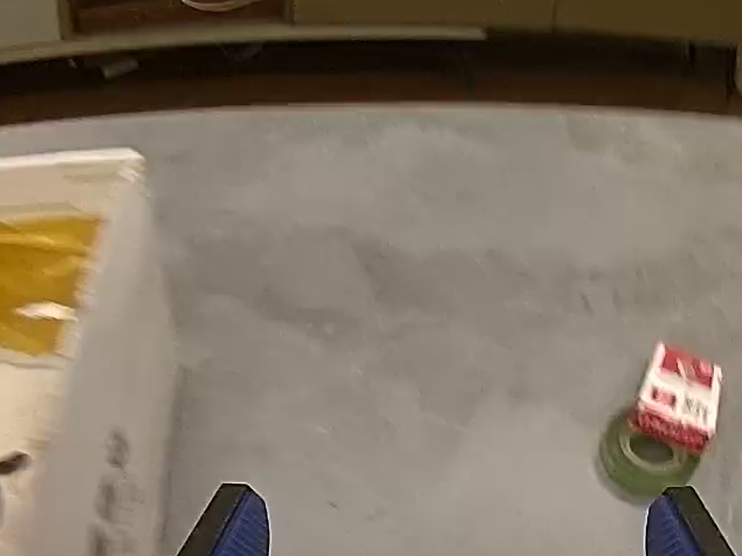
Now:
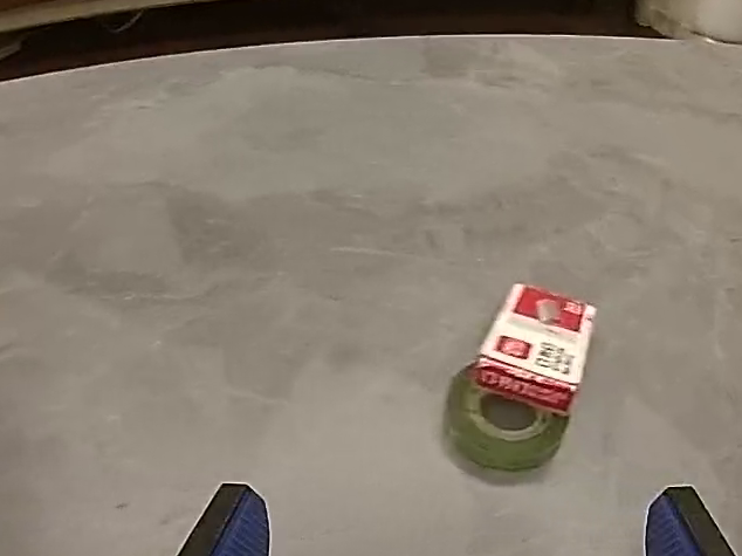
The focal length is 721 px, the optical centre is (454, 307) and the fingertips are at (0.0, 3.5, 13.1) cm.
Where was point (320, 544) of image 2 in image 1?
[501, 545]
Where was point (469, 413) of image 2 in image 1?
[623, 448]
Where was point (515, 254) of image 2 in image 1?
[653, 319]
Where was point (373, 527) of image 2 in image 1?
[545, 534]
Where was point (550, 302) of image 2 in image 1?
[687, 362]
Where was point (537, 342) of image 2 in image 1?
[681, 395]
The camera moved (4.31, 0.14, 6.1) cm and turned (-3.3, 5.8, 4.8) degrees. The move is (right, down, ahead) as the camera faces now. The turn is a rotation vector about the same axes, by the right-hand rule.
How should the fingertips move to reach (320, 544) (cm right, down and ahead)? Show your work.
Match in image 1: (501, 545)
Lens distortion: too large to triangulate
Depth ≈ 23.1 cm
Right of the camera ≈ -4.5 cm
Down from the camera ≈ 8.0 cm
Offset = (right, down, depth) − fingertips = (-4.5, 8.0, 23.1) − (0.0, 3.5, 13.1) = (-4.5, 4.5, 10.0) cm
Is that point where the fingertips would close? no
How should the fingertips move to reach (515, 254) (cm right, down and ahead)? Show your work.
Match in image 1: (653, 319)
Lens distortion: too large to triangulate
Depth ≈ 35.3 cm
Right of the camera = (x − centre x) × depth ÷ focal length = (515 − 454) × 35.3 ÷ 721 = 3.0 cm
Down from the camera = (y − centre y) × depth ÷ focal length = (254 − 307) × 35.3 ÷ 721 = -2.6 cm
Offset = (right, down, depth) − fingertips = (3.0, -2.6, 35.3) − (0.0, 3.5, 13.1) = (3.0, -6.1, 22.2) cm
Is that point where the fingertips would close? no
